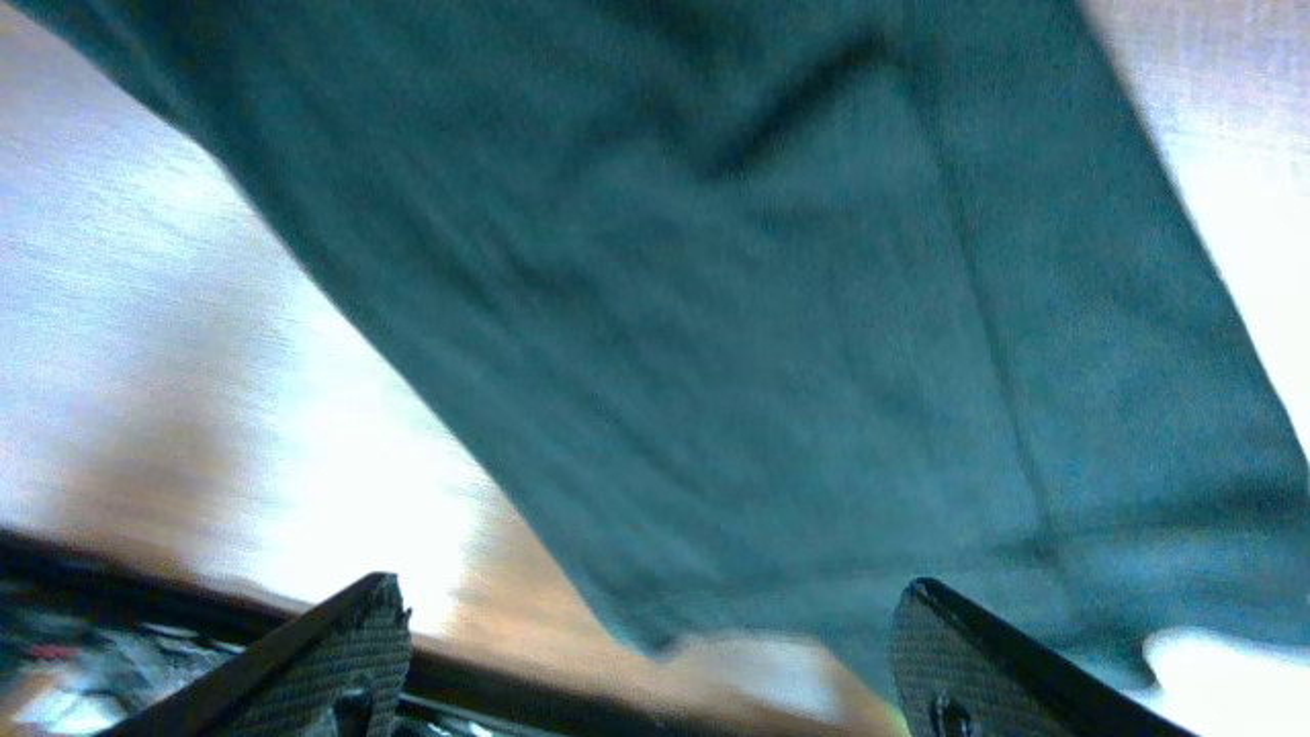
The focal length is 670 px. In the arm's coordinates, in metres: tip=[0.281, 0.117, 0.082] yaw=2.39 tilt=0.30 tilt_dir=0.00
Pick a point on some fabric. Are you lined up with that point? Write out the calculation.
Fabric: pixel (762, 254)
Spot straight below the gripper: (734, 289)
Offset right in the image ≈ 0.006 m
Offset up in the image ≈ 0.010 m
Image right, in the arm's axes = (cos(yaw), sin(yaw)) = (cos(2.39), sin(2.39)) = (-0.731, 0.683)
Image up, in the arm's axes = (-sin(yaw), cos(yaw)) = (-0.683, -0.731)
Move = offset right × image right + offset up × image up = 0.006 × (-0.731, 0.683) + 0.010 × (-0.683, -0.731) = (-0.011, -0.003) m
Goal = tip + move = (0.281, 0.117) + (-0.011, -0.003) = (0.270, 0.114) m
Length of the move = √((-0.011)² + (-0.003)²) = 0.011 m
Lined up (within 0.02 m)? 0.011 < 0.02, so yes
